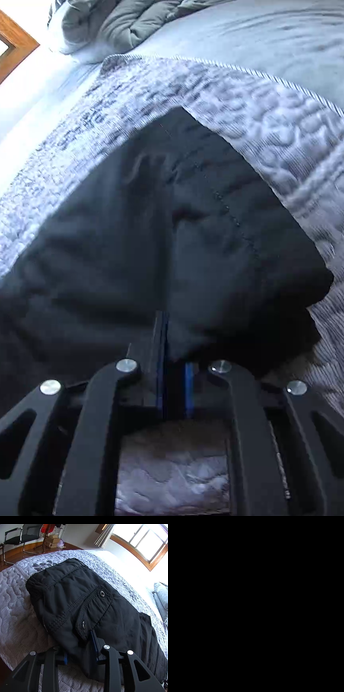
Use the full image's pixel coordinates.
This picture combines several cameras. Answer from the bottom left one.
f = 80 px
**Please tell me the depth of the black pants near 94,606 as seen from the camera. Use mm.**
Estimated at 123 mm.

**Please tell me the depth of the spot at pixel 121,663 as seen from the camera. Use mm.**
Estimated at 63 mm.

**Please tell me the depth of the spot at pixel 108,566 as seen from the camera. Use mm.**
Estimated at 551 mm.

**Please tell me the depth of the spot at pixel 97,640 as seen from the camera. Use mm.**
Estimated at 89 mm.

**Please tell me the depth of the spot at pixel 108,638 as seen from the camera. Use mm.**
Estimated at 119 mm.

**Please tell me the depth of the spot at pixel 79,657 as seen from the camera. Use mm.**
Estimated at 91 mm.

